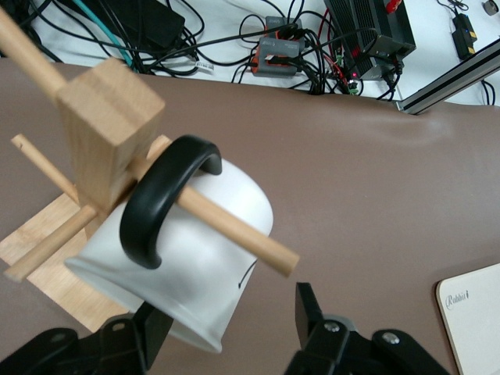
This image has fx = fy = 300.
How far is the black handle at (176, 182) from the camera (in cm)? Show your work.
Real size ≈ 5.5 cm
Edge pixels: (128, 255), (204, 140)
Size in the image = sqrt((204 - 128)^2 + (255 - 140)^2) = 138 px
Depth = focal length * real size / size in the image = 300 * 5.5 / 138 = 12.0 cm
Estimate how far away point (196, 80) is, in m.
0.53
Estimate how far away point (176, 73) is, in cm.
52.3
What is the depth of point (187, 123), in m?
0.50
